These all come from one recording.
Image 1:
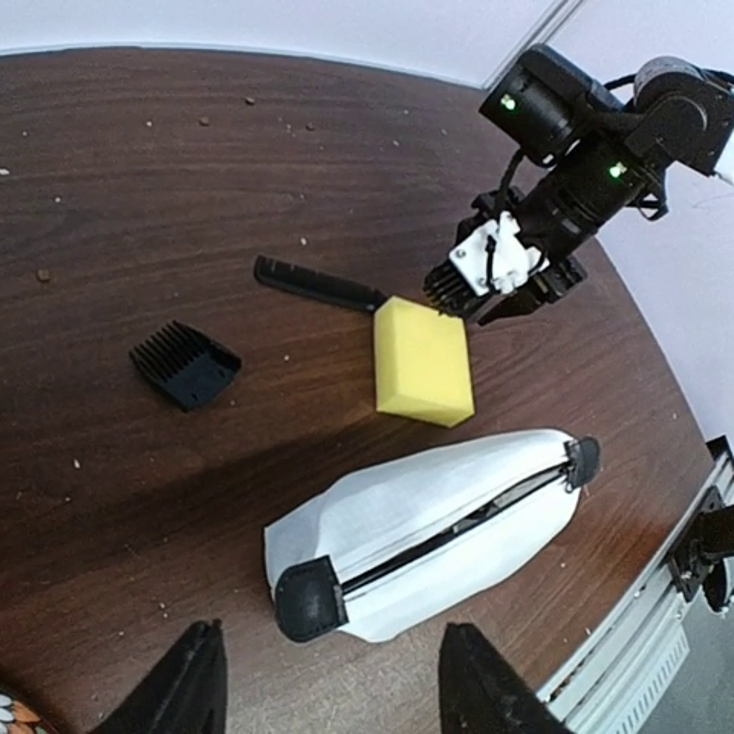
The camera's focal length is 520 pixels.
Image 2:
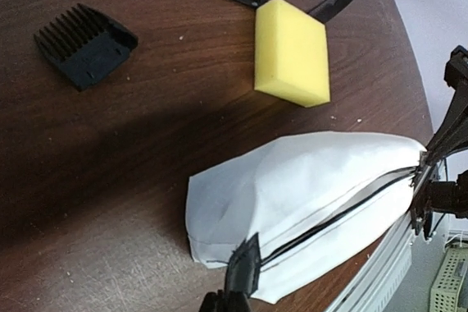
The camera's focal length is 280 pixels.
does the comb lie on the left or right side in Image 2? Left
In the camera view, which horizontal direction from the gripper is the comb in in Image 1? Left
